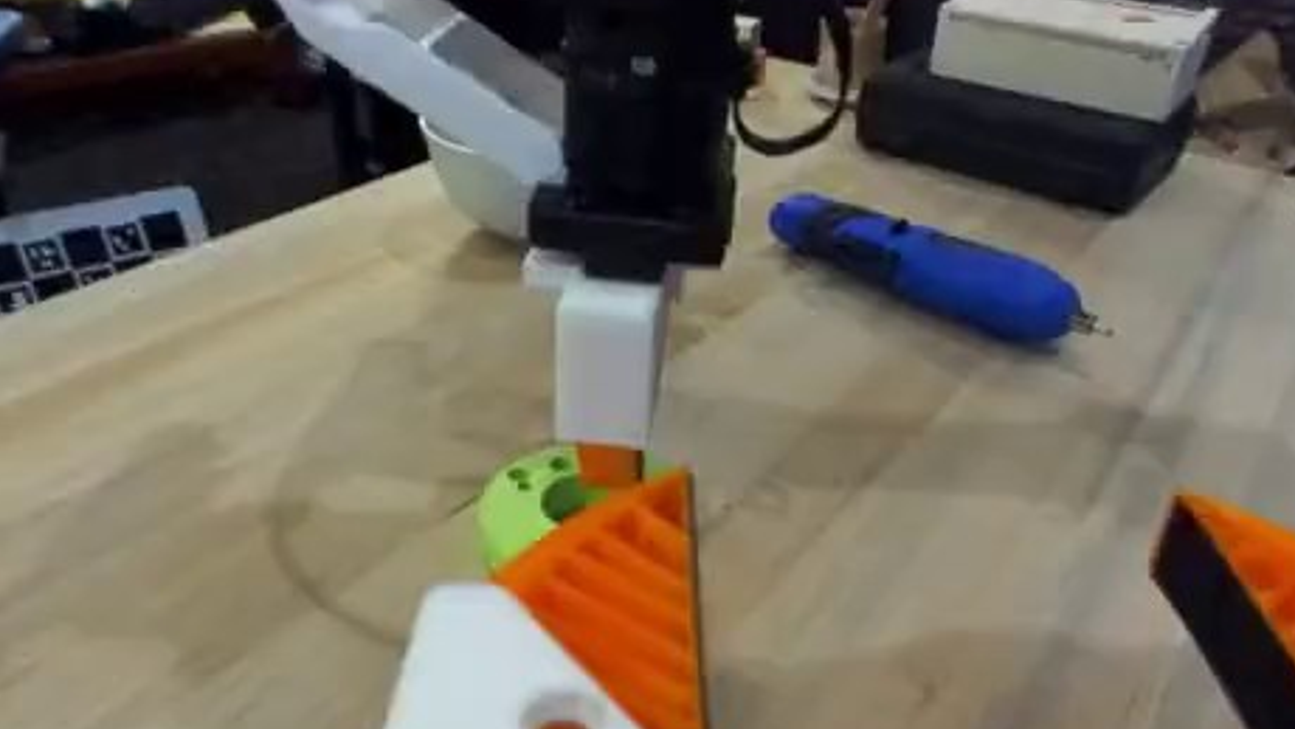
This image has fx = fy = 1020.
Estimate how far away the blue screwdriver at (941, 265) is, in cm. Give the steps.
Actual size ≈ 4.2 cm
Endpoints: (928, 308), (951, 238)
Size in pixels = √((951 - 928)² + (308 - 238)²) = 74 px
Depth = focal length × actual size / size in pixels = 1020 × 4.2 / 74 = 57.9 cm
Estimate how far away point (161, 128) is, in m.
3.388
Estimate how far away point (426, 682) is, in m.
0.137
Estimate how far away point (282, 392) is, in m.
0.518
